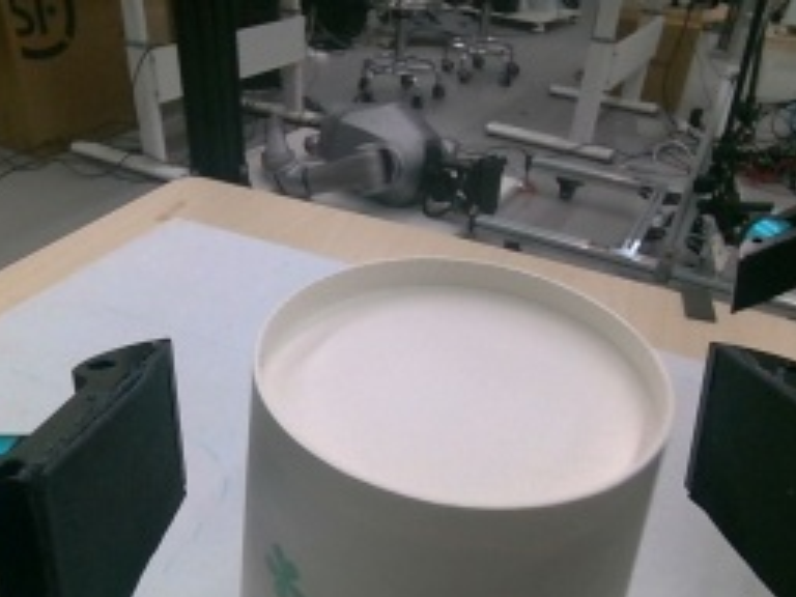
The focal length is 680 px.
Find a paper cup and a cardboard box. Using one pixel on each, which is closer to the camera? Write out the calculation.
Paper cup: at (464, 399), depth ≈ 8.8 cm
Cardboard box: at (38, 45), depth ≈ 206.5 cm
Compare the depths: 8.8 < 206.5
Answer: paper cup
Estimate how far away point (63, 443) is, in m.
0.073
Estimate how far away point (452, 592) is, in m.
0.075
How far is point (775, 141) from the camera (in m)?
2.498
